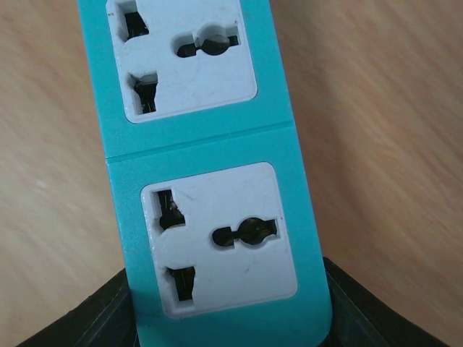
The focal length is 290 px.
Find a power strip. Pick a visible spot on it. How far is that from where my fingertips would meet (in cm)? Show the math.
Where the fingertips would meet: at (231, 272), depth ~ 9.5 cm
Power strip: at (218, 229), depth ~ 7.2 cm
Ahead = object depth - fingertip depth = 7.2 - 9.5 = -2.3 cm
Right of the fingertips ~ -0.3 cm
Down from the fingertips ~ -1.9 cm
Distance = sqrt(ahead**2 + right**2 + down**2) = sqrt((-2.3)**2 + (-0.3)**2 + (-1.9)**2) = 3.0 cm
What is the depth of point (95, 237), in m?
0.103
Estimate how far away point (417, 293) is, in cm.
9.8
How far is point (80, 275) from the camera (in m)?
0.103
